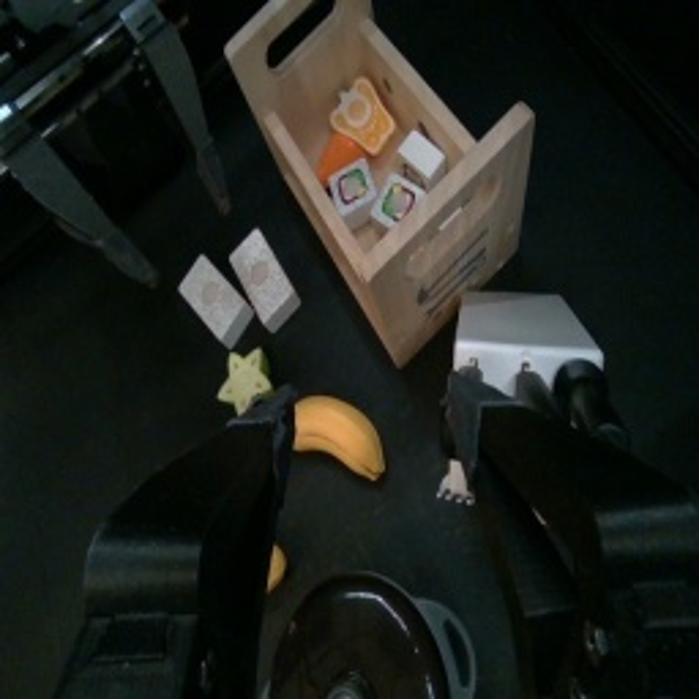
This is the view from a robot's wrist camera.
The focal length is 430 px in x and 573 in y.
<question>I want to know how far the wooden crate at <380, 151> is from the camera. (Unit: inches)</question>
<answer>15.7</answer>
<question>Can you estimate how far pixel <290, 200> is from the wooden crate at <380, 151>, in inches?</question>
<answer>4.0</answer>
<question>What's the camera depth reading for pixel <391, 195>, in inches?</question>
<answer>14.5</answer>
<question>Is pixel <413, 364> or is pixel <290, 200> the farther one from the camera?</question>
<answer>pixel <290, 200></answer>
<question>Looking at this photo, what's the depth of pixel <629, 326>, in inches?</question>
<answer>12.8</answer>
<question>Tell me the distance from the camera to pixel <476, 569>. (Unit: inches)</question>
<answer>12.3</answer>
